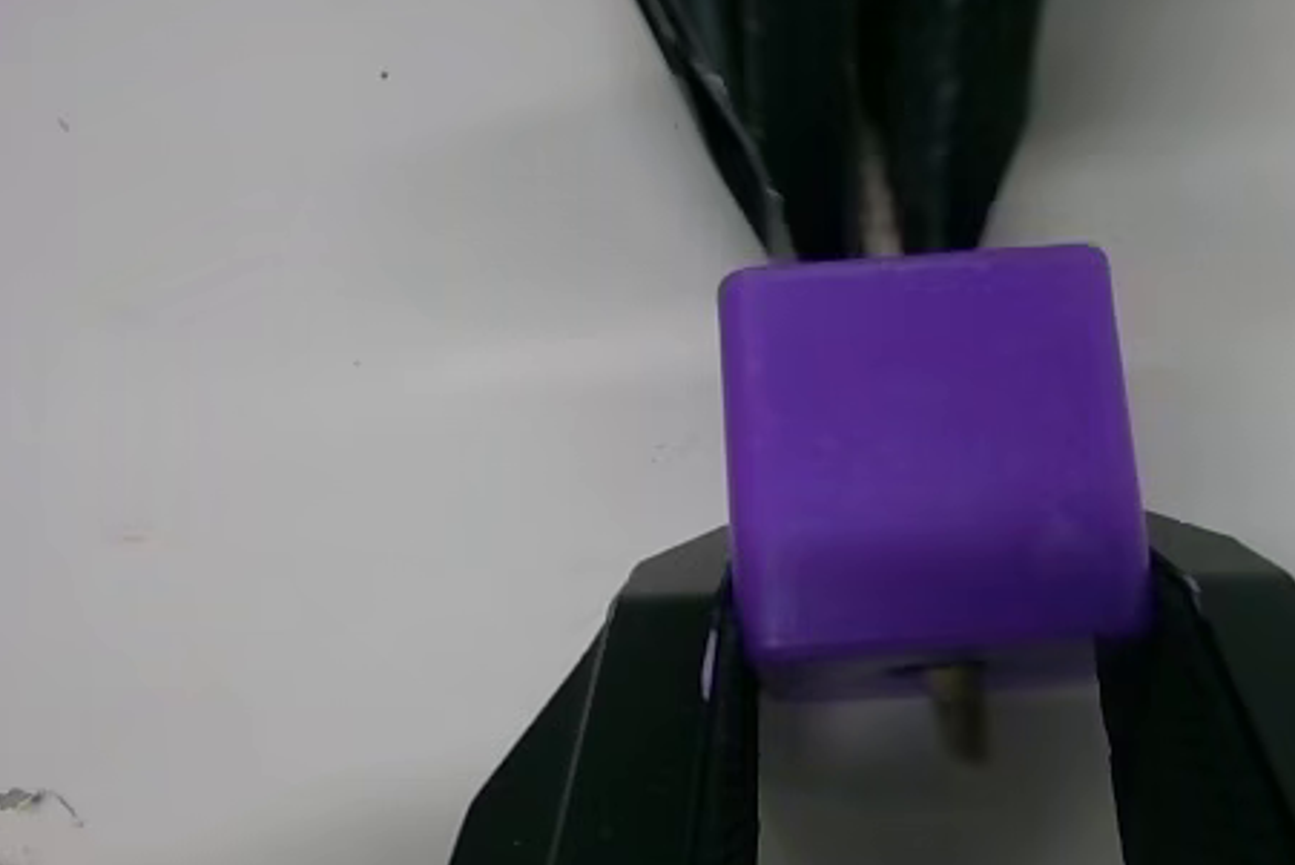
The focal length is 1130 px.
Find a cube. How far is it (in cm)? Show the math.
Position in the image: (928, 466)
Edges: (919, 258), (946, 662)
Span in pixels = sqrt((946 - 919)**2 + (662 - 258)**2) = 405 px
Real span ~ 2.9 cm
Distance = focal length * real span / span in pixels = 1130 * 2.9 / 405 = 8.1 cm
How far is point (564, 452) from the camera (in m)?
0.106
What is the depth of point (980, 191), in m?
0.088
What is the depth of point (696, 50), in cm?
8.4
